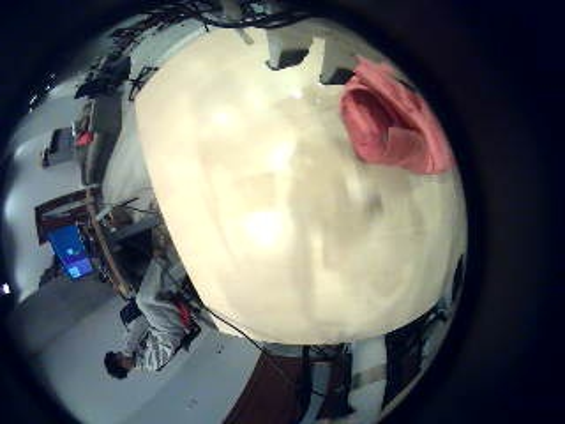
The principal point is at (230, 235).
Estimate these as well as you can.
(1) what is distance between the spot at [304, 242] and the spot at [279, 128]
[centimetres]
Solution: 15.3 cm
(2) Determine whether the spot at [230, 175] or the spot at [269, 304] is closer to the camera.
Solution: the spot at [230, 175]
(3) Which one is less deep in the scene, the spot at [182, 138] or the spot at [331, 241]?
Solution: the spot at [331, 241]
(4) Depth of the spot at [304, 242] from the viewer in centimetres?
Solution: 16.6 cm
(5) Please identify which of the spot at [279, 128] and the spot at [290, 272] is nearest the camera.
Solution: the spot at [279, 128]
